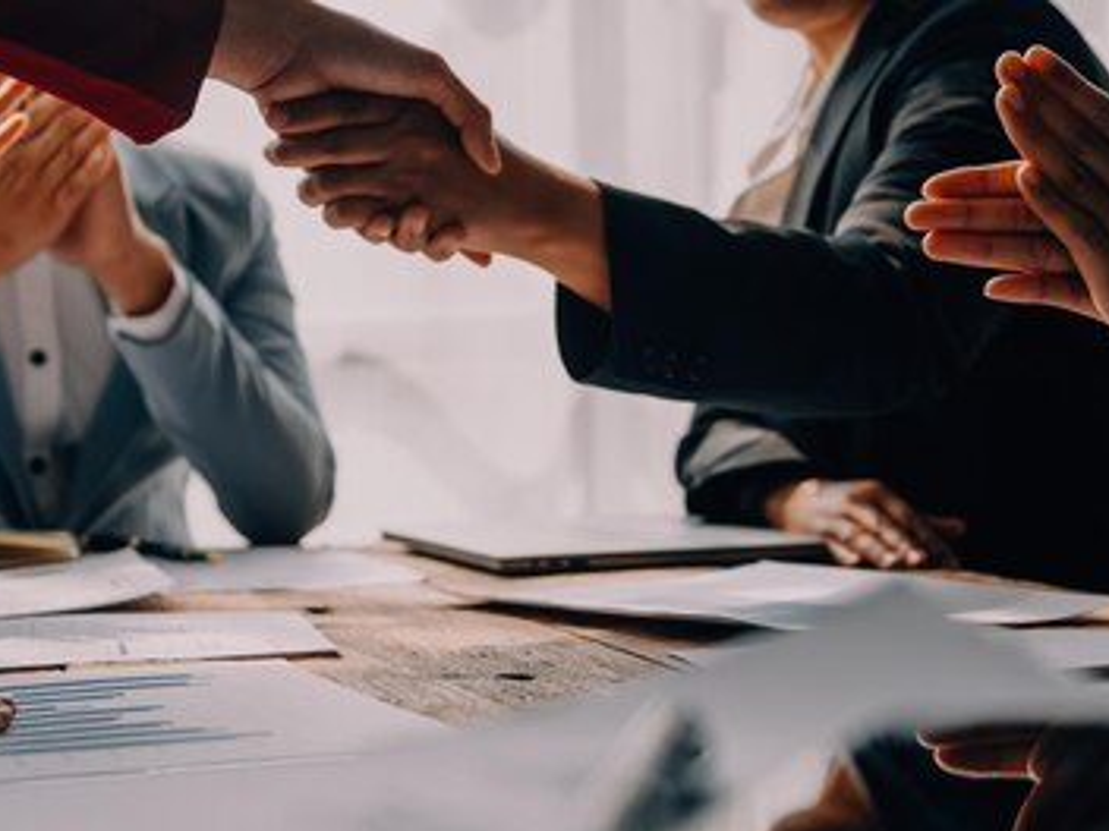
what depth is the document with bar chart seen at (159, 725) at
Use m.
Approximately 1.09 m.
Range to the white paper seen at (804, 596)? Use m.
That's 1.43 m.
